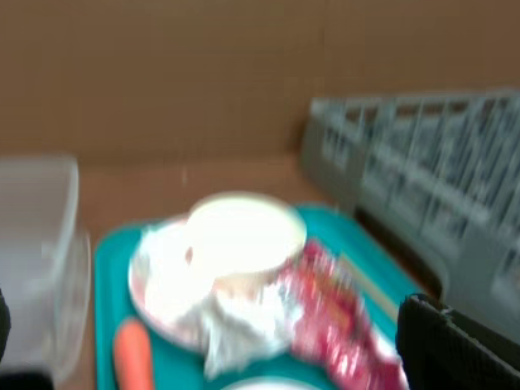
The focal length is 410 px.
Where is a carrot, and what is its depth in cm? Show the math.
Position in the image: (131, 338)
Edge pixels: (113, 355), (150, 353)
Span in pixels = √((150 - 113)² + (355 - 353)²) = 37 px
Physical span ≈ 2.9 cm
Depth = focal length · physical span / span in pixels = 410 · 2.9 / 37 = 32.1 cm
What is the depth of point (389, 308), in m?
0.394
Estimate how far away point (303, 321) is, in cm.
34.1
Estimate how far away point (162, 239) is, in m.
0.443
